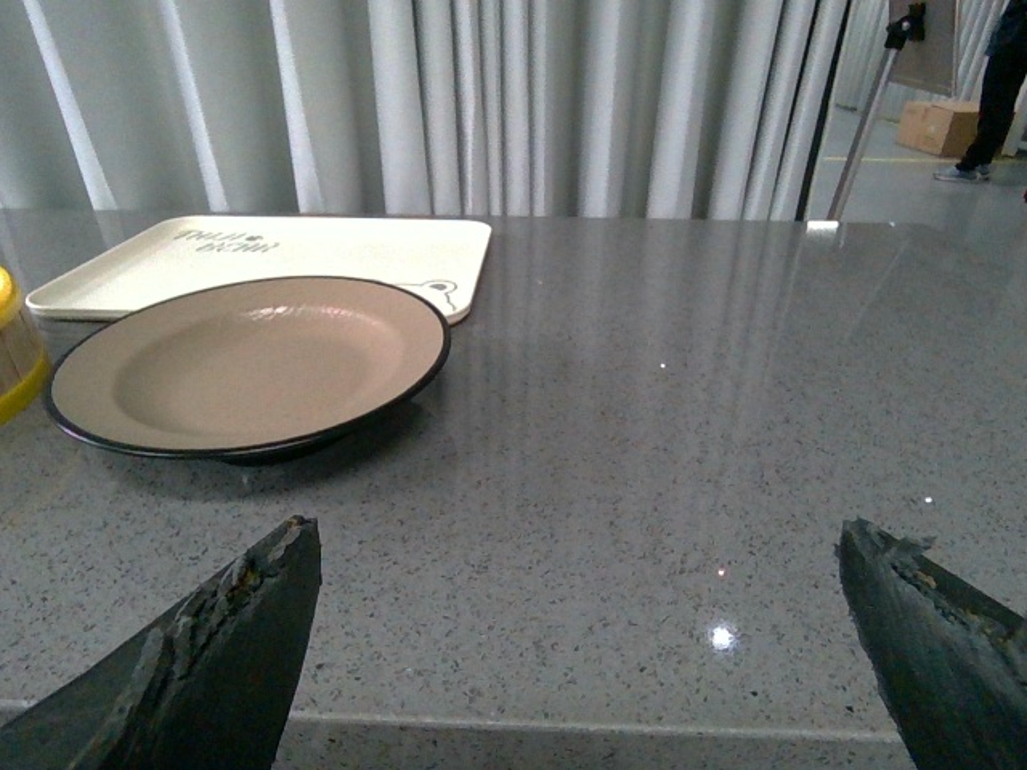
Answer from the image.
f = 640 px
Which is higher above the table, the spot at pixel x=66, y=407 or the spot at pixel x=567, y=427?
The spot at pixel x=66, y=407

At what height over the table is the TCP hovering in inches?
5.9 inches

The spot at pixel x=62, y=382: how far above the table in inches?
1.9 inches

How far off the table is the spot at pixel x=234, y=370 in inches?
0.8 inches

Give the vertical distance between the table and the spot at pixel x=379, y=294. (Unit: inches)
1.9 inches

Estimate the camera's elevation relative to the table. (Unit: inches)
8.6 inches

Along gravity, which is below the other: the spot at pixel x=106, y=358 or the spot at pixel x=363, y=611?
The spot at pixel x=363, y=611

